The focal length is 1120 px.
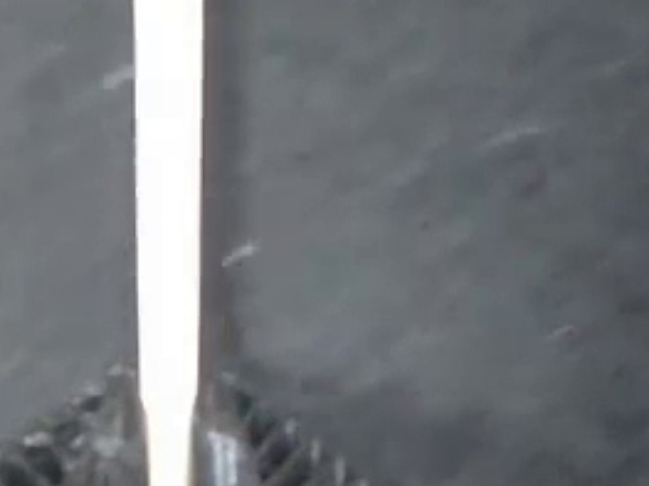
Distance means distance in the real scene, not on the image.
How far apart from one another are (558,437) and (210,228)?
50 mm

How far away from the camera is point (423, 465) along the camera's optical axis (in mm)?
137

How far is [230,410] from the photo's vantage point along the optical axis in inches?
4.78

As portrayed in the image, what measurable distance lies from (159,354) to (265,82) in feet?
0.106

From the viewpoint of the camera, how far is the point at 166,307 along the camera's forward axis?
0.401ft

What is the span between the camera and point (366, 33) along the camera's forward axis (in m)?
0.113

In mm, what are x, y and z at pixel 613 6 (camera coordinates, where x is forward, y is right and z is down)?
(115, 29, -24)

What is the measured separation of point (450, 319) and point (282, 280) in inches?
0.79

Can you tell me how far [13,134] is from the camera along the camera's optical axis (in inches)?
4.45

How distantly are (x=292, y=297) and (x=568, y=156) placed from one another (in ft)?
0.110

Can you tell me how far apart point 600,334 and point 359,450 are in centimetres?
3.1

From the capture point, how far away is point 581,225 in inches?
4.96

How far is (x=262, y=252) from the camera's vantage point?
4.83 inches

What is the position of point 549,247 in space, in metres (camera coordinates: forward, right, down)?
(0.127, 0.025, 0.001)

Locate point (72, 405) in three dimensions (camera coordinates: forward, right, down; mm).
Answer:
(115, -26, 17)

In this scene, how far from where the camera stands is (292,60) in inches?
4.48

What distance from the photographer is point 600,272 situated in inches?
5.06

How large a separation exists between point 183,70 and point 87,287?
2.7cm
